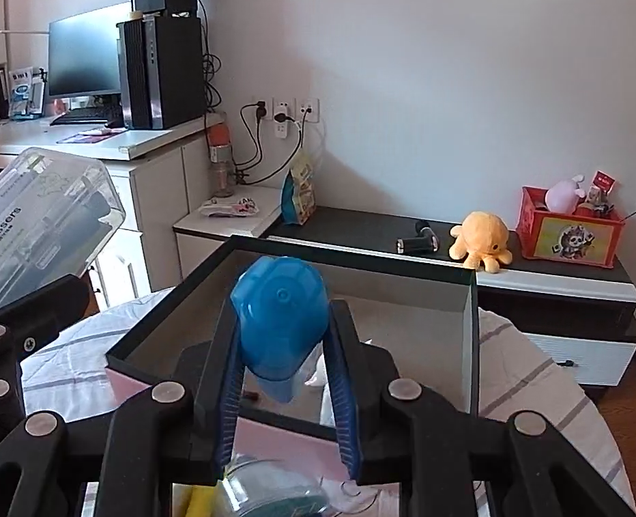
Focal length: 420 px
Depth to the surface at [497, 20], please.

109.1 cm

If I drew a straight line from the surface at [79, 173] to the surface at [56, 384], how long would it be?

28.2 cm

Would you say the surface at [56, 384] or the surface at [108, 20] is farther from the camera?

The surface at [108, 20]

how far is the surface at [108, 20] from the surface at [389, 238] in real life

132.5 cm

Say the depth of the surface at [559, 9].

100.8 cm

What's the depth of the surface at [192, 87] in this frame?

131.3 cm

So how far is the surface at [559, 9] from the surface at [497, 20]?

22.9 cm

